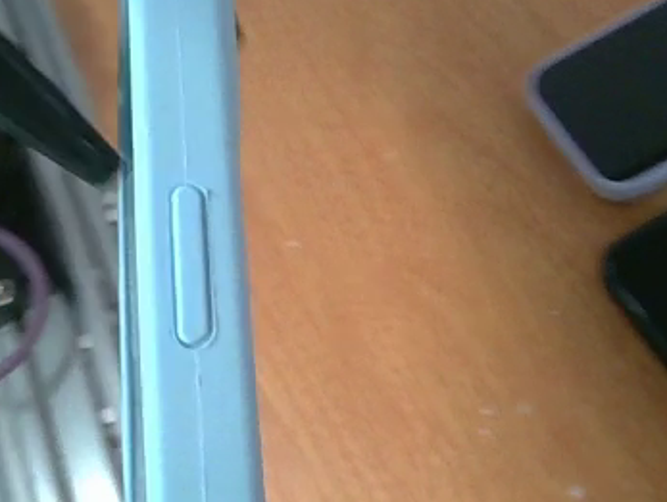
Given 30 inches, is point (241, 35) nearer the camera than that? yes
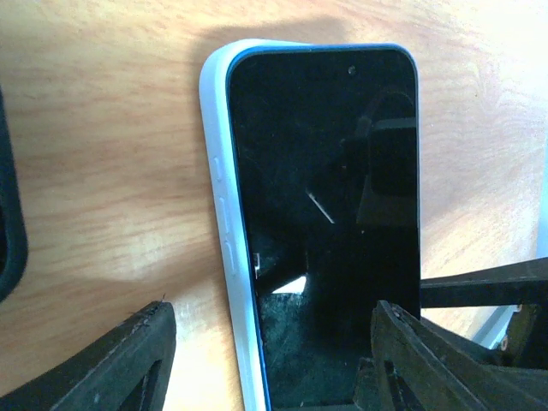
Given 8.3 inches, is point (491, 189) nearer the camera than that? no
